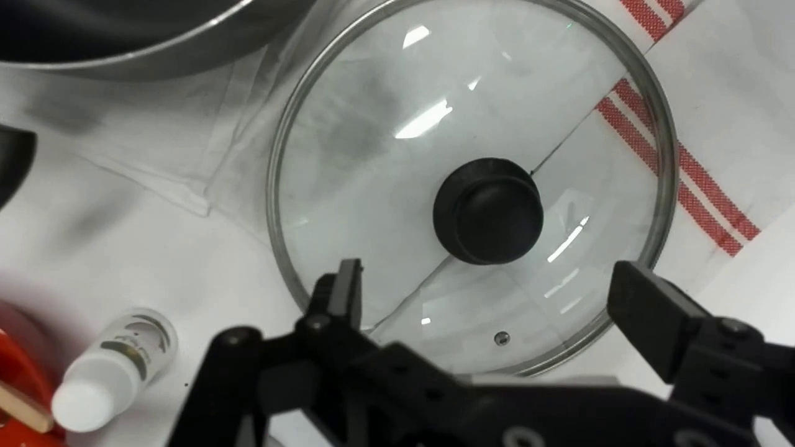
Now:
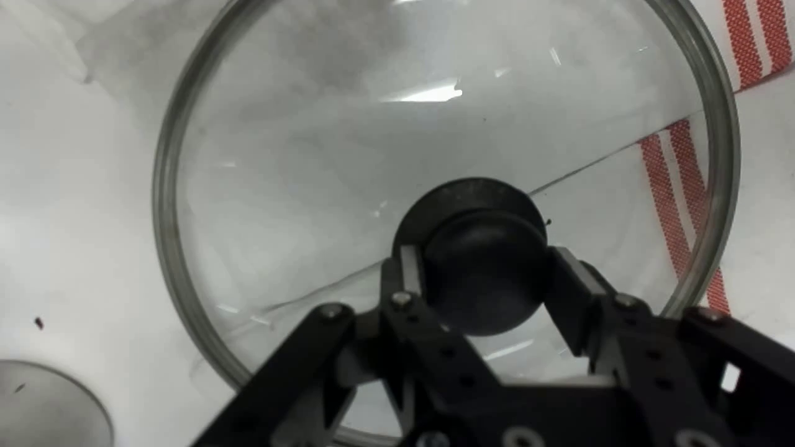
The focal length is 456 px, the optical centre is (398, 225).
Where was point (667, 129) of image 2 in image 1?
[613, 90]
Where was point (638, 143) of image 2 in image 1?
[596, 108]
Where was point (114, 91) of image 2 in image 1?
[229, 214]
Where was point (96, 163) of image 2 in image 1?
[231, 265]
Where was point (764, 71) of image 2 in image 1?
[666, 23]
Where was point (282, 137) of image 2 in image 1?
[342, 202]
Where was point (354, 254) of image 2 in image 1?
[420, 265]
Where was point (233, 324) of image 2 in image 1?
hidden
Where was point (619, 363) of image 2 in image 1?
on the gripper
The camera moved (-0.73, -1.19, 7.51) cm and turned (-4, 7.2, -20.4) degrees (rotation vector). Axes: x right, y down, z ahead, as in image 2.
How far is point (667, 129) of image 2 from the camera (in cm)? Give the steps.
Same point in image 1: (613, 90)
Lens distortion: small
With the camera's turn undone = (613, 90) rotated by (4, -7.2, 20.4) degrees = (587, 135)
Disparity in x = 587 - 667 = -80 px
Pixels from centre = 587 - 398 = 189 px
Depth = (focal length * move right - pixels from centre * move ahead) / disparity = (456 * (-0.73) - 189 * 7.51) / (-80) = (-332.88 - 1419.39) / (-80) = -1752.27 / (-80) = 21.9 cm
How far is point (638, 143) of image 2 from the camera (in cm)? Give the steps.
Same point in image 1: (596, 108)
Lens distortion: small
With the camera's turn undone = (596, 108) rotated by (4, -7.2, 20.4) degrees = (567, 145)
Disparity in x = 567 - 638 = -71 px
Pixels from centre = 567 - 398 = 169 px
Depth = (focal length * move right - pixels from centre * move ahead) / disparity = (456 * (-0.73) - 169 * 7.51) / (-71) = (-332.88 - 1269.19) / (-71) = -1602.07 / (-71) = 22.6 cm
